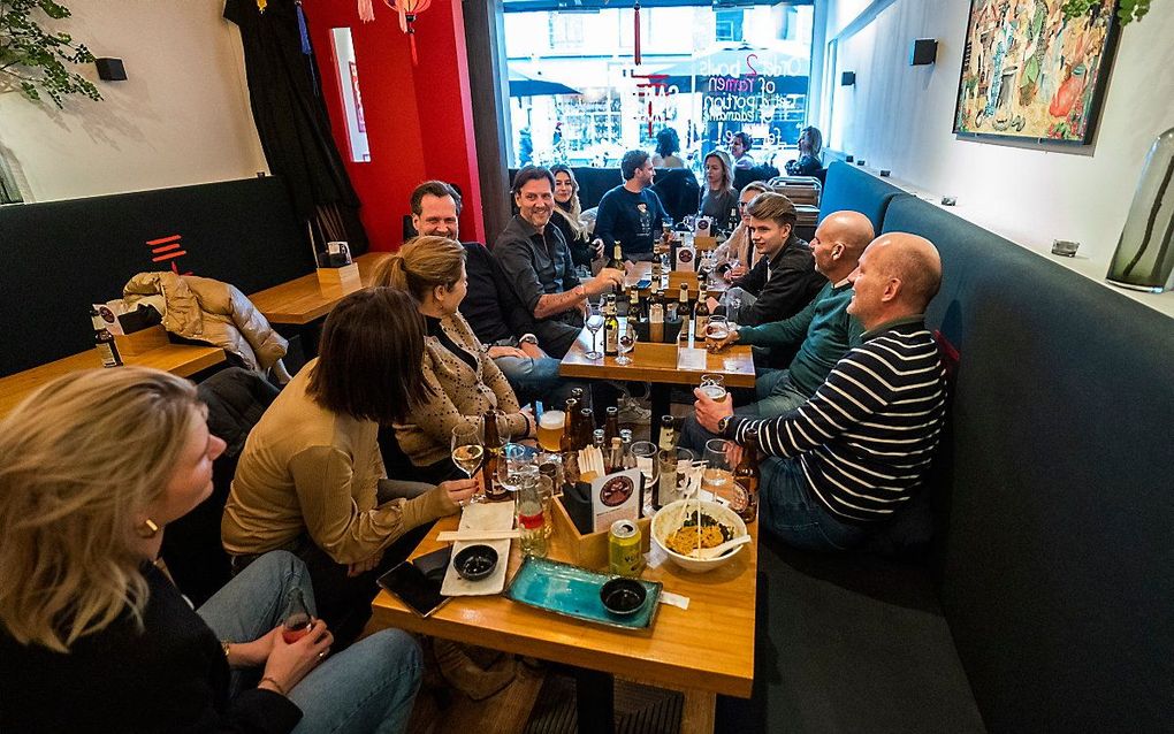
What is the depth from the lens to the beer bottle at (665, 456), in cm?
157.0
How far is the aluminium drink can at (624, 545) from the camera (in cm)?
131.2
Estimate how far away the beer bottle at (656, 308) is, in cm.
256.4
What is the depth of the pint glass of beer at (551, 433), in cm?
199.5
